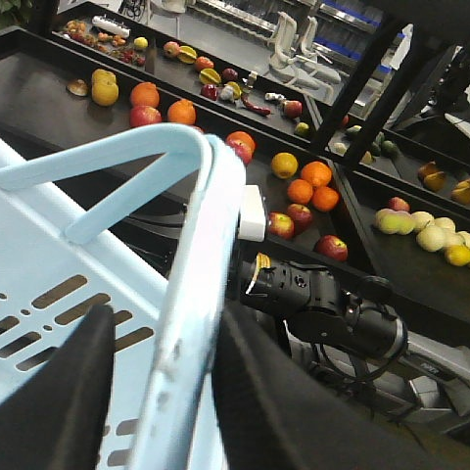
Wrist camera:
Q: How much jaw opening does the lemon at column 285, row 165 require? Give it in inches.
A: Around 3.1in across.
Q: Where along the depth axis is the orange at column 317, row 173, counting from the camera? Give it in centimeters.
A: Around 151.1cm.
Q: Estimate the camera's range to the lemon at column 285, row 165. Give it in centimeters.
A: It's 149.7cm away.
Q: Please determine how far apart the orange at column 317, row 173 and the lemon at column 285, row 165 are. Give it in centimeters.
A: Looks like 10.7cm.
